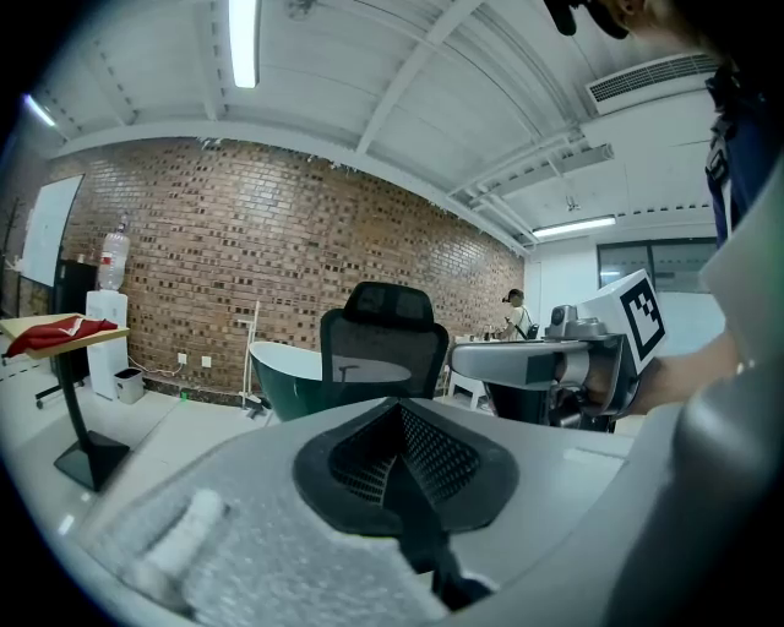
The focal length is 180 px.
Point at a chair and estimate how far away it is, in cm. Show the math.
Position in the image: (382, 344)
Opposite edges: (321, 345), (447, 342)
Size in the image = sqrt((447 - 321)**2 + (345 - 342)**2) = 126 px
True size ~ 50.5 cm
Depth = focal length * true size / size in the image = 180 * 50.5 / 126 = 72.1 cm
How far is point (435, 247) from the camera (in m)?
2.112
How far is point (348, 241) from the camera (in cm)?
164.4
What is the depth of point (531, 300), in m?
3.000
